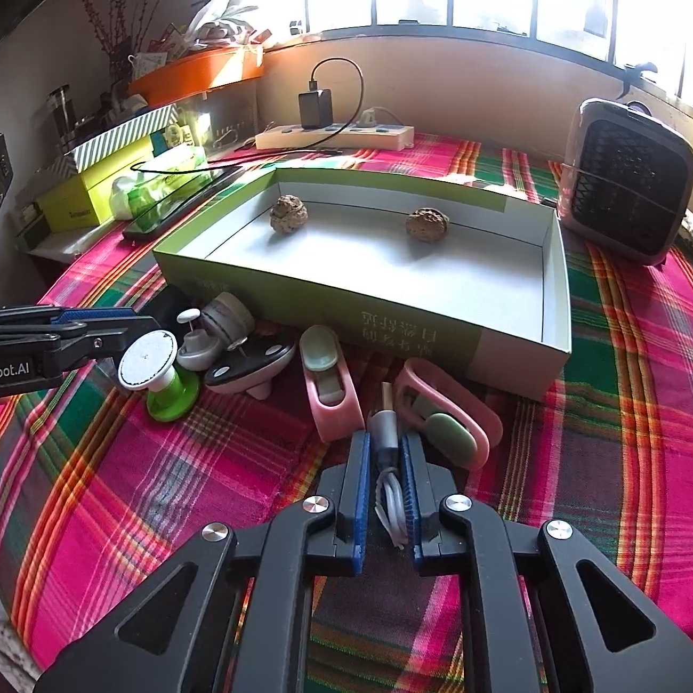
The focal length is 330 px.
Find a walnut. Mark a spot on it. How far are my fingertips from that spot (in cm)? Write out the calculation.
Where the fingertips would meet: at (384, 447), depth ≈ 12.9 cm
Walnut: at (426, 225), depth ≈ 20.2 cm
Forward = object depth - fingertip depth = 20.2 - 12.9 = 7.3 cm
Right of the fingertips ≈ 2.8 cm
Down from the fingertips ≈ -12.3 cm
Total distance = √(forward² + right² + down²) = √(7.3² + 2.8² + (-12.3)²) = 14.6 cm
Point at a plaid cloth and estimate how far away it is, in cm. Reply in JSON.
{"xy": [654, 446], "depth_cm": 12.1}
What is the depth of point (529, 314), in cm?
17.6
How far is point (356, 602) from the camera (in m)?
0.091
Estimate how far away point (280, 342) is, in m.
0.143
